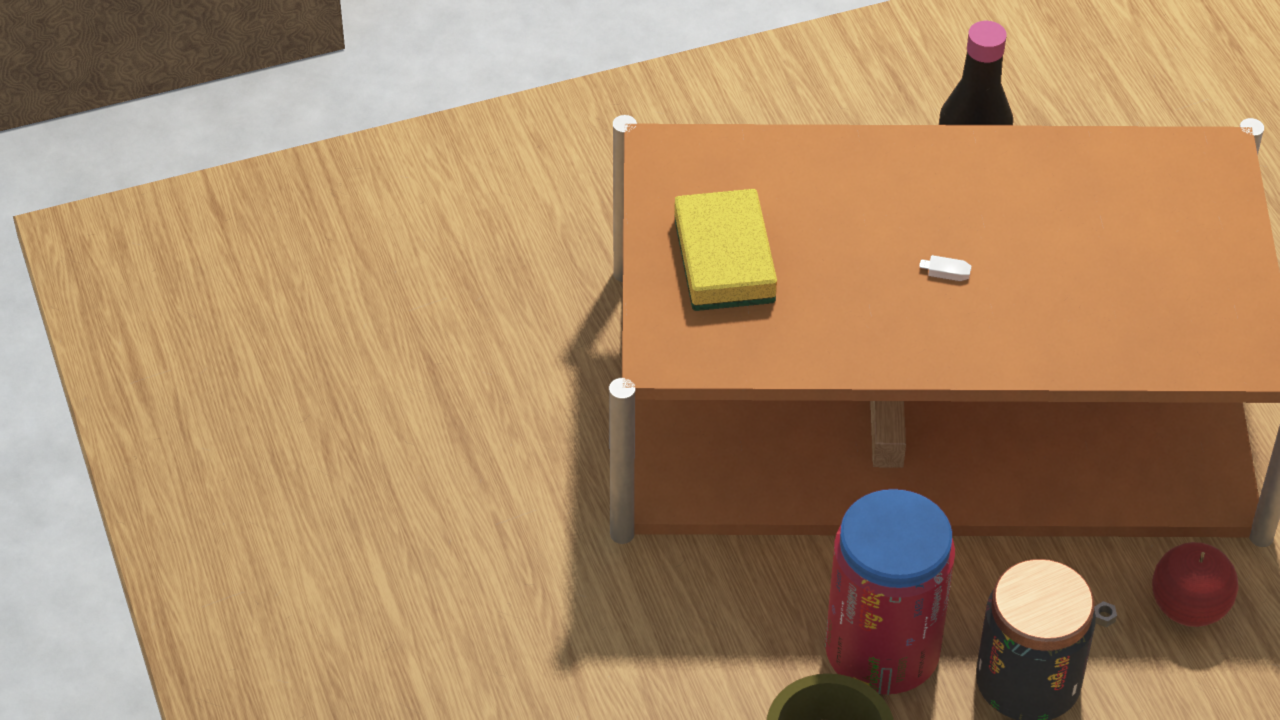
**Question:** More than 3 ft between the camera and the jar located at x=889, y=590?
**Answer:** Yes.

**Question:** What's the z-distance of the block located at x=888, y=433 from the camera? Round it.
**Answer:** About 7 ft.

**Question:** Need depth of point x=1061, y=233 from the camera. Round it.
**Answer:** About 7 ft.

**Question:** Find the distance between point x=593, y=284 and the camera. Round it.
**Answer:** About 8 ft.

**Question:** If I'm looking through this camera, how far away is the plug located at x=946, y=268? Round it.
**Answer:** About 7 ft.

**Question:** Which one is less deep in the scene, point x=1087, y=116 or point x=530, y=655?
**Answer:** Point x=530, y=655.

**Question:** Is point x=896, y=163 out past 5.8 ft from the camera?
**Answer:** Yes.

